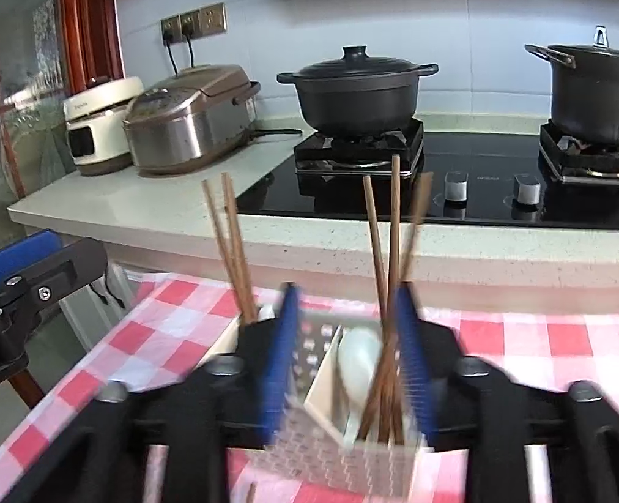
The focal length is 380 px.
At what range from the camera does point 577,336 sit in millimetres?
364

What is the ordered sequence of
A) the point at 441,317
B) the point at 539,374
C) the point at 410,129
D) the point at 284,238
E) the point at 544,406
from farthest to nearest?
the point at 410,129 > the point at 284,238 > the point at 441,317 > the point at 539,374 > the point at 544,406

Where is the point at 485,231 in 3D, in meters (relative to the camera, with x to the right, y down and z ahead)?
(0.217, -0.021, 0.431)

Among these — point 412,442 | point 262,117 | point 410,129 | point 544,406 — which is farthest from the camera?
point 262,117

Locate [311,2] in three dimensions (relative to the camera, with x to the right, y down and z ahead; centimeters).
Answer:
(-0.7, -64.1, 82.8)

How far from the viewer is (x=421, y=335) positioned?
0.100m

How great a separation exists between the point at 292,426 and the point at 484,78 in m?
0.882

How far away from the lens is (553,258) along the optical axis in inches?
14.12

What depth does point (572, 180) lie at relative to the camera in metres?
0.493

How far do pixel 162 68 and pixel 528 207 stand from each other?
1162 millimetres

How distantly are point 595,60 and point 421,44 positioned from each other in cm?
48.5

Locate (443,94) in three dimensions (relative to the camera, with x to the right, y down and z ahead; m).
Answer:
(0.332, -0.388, 0.841)

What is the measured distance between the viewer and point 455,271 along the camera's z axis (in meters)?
0.408

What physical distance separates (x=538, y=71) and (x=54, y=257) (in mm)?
981

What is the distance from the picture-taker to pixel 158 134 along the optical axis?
0.739 m

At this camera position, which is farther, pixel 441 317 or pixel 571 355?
pixel 441 317

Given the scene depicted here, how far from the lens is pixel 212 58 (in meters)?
1.011

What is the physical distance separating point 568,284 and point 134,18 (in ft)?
4.634

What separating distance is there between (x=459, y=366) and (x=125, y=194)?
802mm

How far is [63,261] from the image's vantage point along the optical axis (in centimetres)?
13.9

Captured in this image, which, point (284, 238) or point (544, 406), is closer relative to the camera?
point (544, 406)

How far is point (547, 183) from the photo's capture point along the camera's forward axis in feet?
1.674

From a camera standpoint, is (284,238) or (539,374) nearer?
(539,374)
